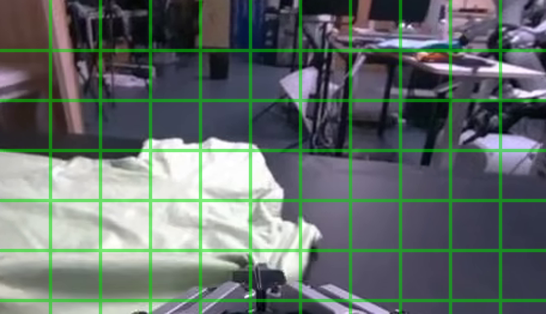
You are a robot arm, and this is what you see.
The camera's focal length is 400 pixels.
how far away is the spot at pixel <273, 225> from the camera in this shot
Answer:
35 cm
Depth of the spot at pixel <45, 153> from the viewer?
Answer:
51 cm
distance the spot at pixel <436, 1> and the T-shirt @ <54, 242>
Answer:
471 cm
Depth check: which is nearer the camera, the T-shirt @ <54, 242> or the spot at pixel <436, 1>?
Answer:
the T-shirt @ <54, 242>
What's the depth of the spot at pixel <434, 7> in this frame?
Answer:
430 cm
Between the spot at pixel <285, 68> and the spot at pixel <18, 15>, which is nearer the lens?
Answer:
the spot at pixel <18, 15>
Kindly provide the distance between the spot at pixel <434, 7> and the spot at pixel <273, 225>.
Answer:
456 cm
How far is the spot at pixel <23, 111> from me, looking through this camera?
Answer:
120 cm
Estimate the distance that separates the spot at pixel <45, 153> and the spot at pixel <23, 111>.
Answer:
85 cm
